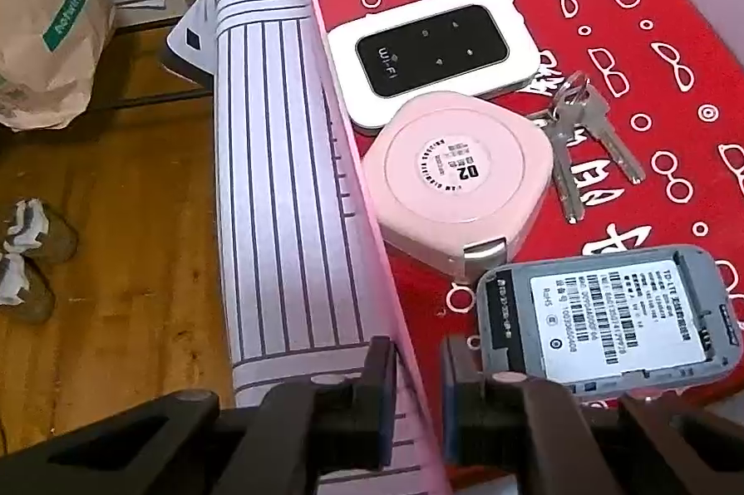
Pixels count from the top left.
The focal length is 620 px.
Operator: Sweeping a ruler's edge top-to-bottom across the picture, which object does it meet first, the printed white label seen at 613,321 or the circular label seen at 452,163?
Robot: the circular label
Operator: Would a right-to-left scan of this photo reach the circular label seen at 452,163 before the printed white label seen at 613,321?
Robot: no
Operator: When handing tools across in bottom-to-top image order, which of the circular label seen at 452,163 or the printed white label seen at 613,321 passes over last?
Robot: the circular label
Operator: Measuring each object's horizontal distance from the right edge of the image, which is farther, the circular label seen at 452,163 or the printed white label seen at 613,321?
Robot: the circular label
